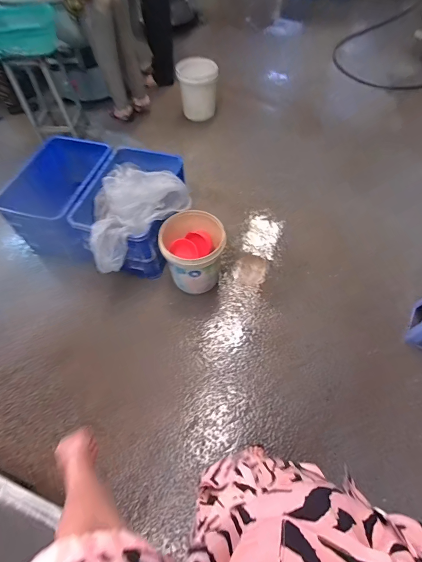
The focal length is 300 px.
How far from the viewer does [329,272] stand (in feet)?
5.716

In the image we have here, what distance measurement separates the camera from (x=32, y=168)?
162.8 centimetres

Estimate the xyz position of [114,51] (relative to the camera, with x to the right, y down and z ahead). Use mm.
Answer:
(-664, -1571, 2068)

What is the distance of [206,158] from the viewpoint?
7.051 feet

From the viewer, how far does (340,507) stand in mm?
240

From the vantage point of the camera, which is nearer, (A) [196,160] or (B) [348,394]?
(B) [348,394]

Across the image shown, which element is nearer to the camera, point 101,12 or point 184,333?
point 184,333

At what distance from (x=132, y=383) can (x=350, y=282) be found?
1.279m

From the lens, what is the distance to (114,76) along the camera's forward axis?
2.233 meters

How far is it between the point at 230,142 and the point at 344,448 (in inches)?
79.89

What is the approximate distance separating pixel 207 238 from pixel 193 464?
100.6cm

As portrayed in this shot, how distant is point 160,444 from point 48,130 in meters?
2.360

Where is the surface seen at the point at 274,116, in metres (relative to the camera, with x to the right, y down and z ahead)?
(0.471, -1.226, 2.245)

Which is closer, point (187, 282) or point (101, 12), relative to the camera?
point (187, 282)

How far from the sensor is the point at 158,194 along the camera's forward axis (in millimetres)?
1454

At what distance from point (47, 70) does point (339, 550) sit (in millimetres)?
2687

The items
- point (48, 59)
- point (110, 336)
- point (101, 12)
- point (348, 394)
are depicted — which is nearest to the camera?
point (348, 394)

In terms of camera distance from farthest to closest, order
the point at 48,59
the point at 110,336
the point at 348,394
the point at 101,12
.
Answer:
the point at 48,59 → the point at 101,12 → the point at 110,336 → the point at 348,394

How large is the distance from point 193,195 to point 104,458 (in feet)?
5.170

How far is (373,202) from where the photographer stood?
79.54 inches

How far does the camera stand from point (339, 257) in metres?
1.804

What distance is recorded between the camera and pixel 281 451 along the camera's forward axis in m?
1.234

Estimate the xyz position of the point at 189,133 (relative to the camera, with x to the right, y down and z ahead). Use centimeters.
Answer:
(-16.0, -111.4, 228.3)
